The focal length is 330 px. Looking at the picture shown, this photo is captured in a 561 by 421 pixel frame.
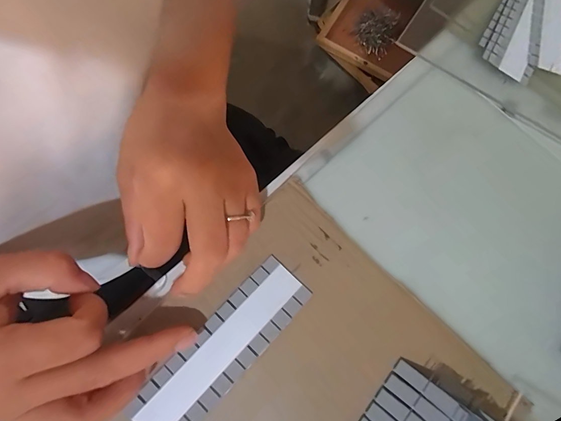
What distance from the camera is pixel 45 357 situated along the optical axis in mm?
161

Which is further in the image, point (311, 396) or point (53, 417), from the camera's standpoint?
point (311, 396)

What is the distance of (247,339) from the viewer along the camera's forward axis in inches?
8.41

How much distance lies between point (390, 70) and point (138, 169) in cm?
95.6

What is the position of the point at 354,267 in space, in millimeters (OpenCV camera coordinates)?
(53, 40, 229)

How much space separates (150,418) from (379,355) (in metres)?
0.147

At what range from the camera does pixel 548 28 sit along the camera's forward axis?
0.877 feet

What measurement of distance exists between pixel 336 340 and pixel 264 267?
7.0cm

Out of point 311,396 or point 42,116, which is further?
point 311,396

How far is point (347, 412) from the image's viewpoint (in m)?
0.207

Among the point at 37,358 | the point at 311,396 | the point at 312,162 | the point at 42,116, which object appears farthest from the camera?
the point at 312,162

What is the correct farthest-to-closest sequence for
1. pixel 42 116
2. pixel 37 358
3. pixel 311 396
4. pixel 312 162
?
pixel 312 162
pixel 311 396
pixel 42 116
pixel 37 358

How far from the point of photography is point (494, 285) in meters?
0.261

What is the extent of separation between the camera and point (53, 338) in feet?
0.541

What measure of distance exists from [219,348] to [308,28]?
1218mm

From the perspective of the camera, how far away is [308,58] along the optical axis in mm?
1215

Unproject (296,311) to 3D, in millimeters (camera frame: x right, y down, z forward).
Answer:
(11, 68, 219)

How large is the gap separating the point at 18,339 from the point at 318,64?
1240mm

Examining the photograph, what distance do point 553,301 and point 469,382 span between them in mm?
99

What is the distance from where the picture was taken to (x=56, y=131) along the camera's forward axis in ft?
0.638

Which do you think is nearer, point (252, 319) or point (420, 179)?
point (252, 319)

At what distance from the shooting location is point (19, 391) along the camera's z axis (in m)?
0.157

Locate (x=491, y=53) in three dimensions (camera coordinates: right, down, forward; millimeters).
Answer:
(173, -128, 257)
